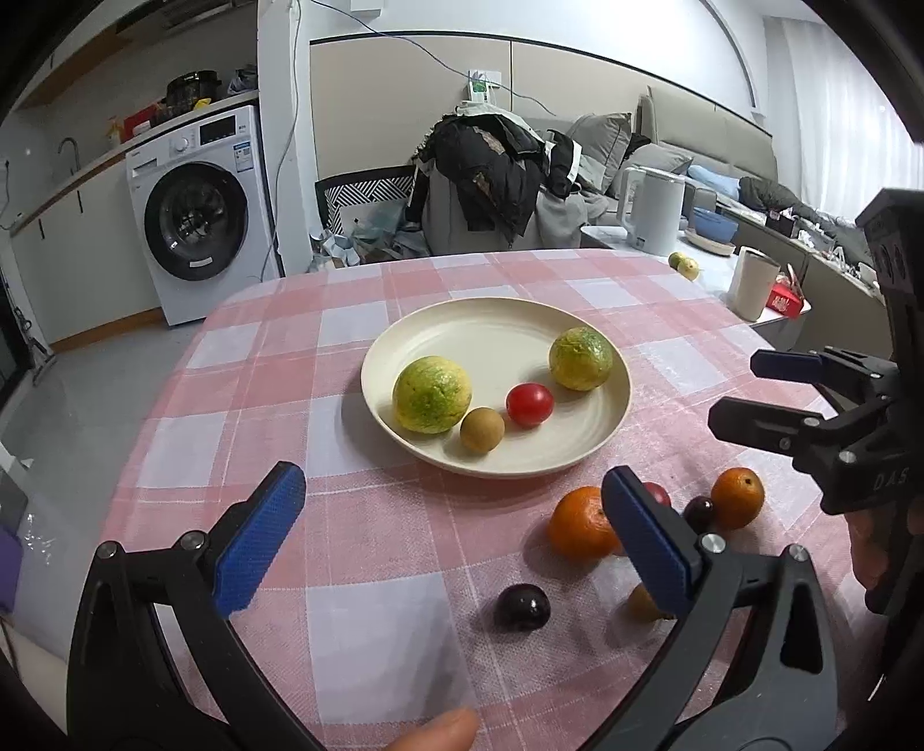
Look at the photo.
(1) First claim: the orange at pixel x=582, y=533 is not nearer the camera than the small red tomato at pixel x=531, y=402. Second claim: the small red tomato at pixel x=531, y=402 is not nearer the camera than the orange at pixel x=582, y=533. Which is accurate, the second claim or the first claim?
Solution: The second claim
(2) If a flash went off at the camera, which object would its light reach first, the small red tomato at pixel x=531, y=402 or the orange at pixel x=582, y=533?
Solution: The orange
